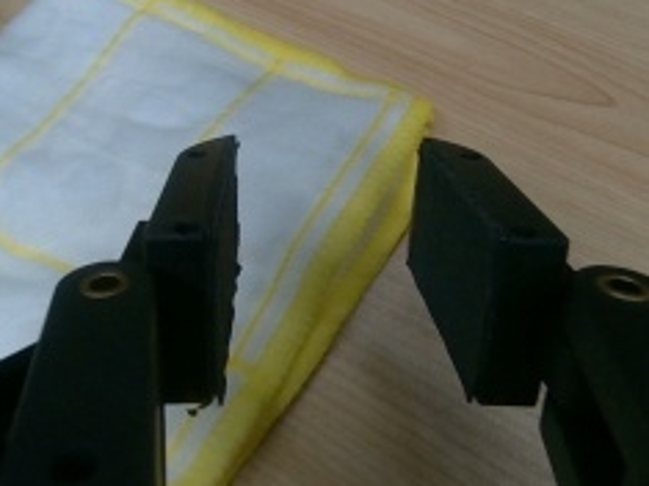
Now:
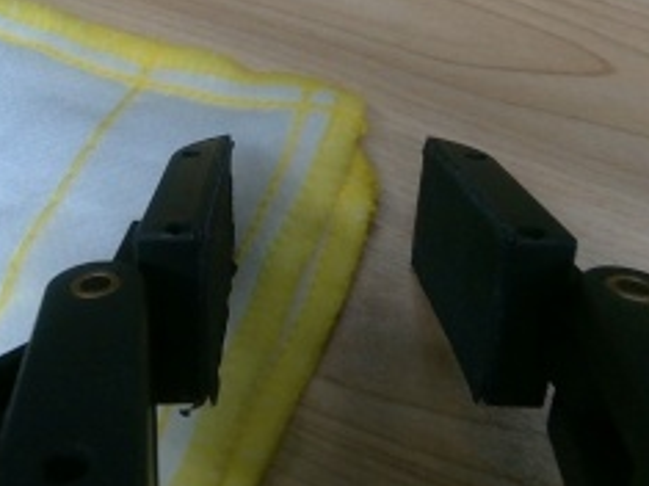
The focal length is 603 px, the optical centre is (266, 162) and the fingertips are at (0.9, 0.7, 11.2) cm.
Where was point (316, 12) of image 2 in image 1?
[403, 38]
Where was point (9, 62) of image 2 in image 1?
[185, 41]
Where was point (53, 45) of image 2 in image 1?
[215, 35]
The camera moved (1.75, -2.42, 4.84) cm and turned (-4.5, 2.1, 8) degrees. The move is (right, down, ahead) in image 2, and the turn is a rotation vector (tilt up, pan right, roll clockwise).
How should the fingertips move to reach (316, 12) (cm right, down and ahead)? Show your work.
In image 1: (403, 38)
Lens distortion: small
With the camera's turn undone = (403, 38) rotated by (4.5, -2.1, -8) degrees = (360, -28)
Disparity in x = 360 - 316 = 44 px
Pixels from centre = 360 - 266 = 94 px
Depth = (focal length * move right - pixels from centre * move ahead) / disparity = (603 * 1.75 - 94 * 4.84) / 44 = (1055.25 - 454.96) / 44 = 600.29 / 44 = 13.6 cm
Right of the camera = (x - centre x) * depth / focal length = (316 - 266) * 13.6 / 603 = 1.1 cm
Down from the camera = (y - centre y) * depth / focal length = (12 - 162) * 13.6 / 603 = -3.4 cm
Offset = (right, down, depth) - fingertips = (1.1, -3.4, 13.6) - (0.9, 0.7, 11.2) = (0.2, -4.1, 2.4) cm
Between the fingers? no
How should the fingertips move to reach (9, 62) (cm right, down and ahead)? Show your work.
In image 1: (185, 41)
Lens distortion: small
With the camera's turn undone = (185, 41) rotated by (4.5, -2.1, -8) degrees = (141, 5)
Disparity in x = 141 - 9 = 132 px
Pixels from centre = 141 - 266 = -125 px
Depth = (focal length * move right - pixels from centre * move ahead) / disparity = (603 * 1.75 - (-125) * 4.84) / 132 = (1055.25 - (-605)) / 132 = 1660.25 / 132 = 12.6 cm
Right of the camera = (x - centre x) * depth / focal length = (9 - 266) * 12.6 / 603 = -5.4 cm
Down from the camera = (y - centre y) * depth / focal length = (62 - 162) * 12.6 / 603 = -2.1 cm
Offset = (right, down, depth) - fingertips = (-5.4, -2.1, 12.6) - (0.9, 0.7, 11.2) = (-6.3, -2.8, 1.4) cm
Between the fingers? no
